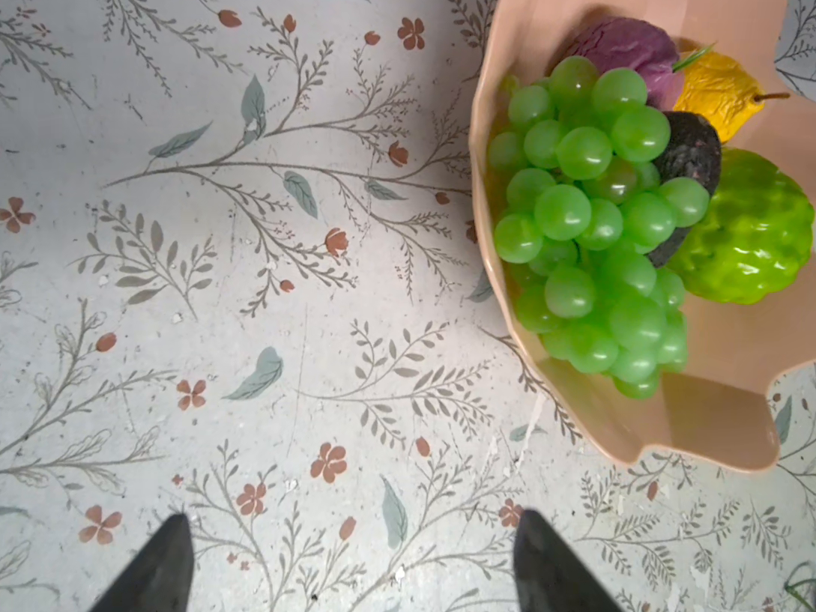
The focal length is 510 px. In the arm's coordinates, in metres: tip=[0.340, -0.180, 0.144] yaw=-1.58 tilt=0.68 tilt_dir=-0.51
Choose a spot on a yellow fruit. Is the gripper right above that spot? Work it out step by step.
Yellow fruit: at (721, 94)
Going straight down, the gripper lands at: (233, 419)
Offset right in the picture ≈ 0.223 m
Offset up in the picture ≈ 0.141 m
Picture right, in the arm's axes = (cos(yaw), sin(yaw)) = (cos(-1.58), sin(-1.58)) = (-0.009, -1.000)
Picture up, in the arm's axes = (-sin(yaw), cos(yaw)) = (1.000, -0.009)
Move = offset right * picture right + offset up * picture up = 0.223 * (-0.009, -1.000) + 0.141 * (1.000, -0.009) = (0.139, -0.224) m
New position = tip + move = (0.340, -0.180) + (0.139, -0.224) = (0.479, -0.404) m
Distance to move = sqrt(0.139^2 + (-0.224)^2) = 0.264 m
Lined up (within 0.02 m)? 0.264 >= 0.02, so no
